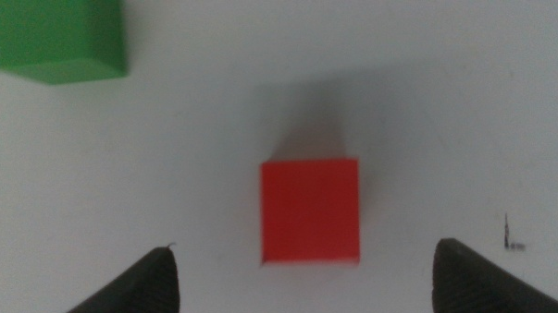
Compute the distance along the gripper's forward axis from the finger tips to the green cube. (in meters) Return JSON. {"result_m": 0.121}
Looking at the image, does the green cube sit to the right of the end effector? Return JSON. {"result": false}
In camera terms, does the TCP go up or down to point at the green cube? Return JSON. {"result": "up"}
